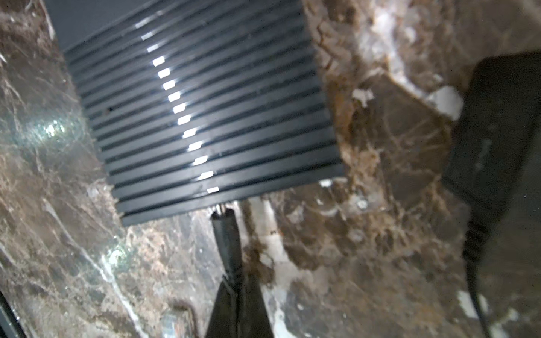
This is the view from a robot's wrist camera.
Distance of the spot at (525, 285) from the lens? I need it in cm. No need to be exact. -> 9 centimeters
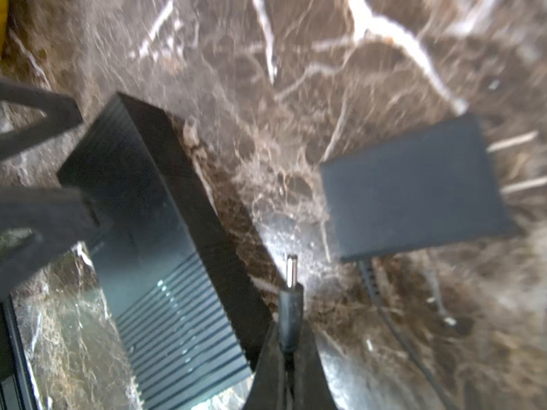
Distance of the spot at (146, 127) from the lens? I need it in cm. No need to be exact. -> 12 centimeters
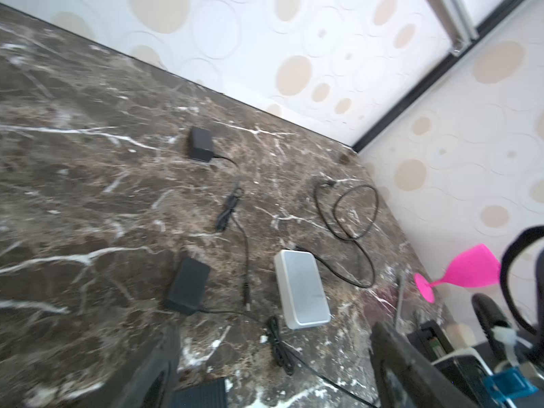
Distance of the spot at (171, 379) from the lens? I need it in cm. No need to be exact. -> 9 centimeters
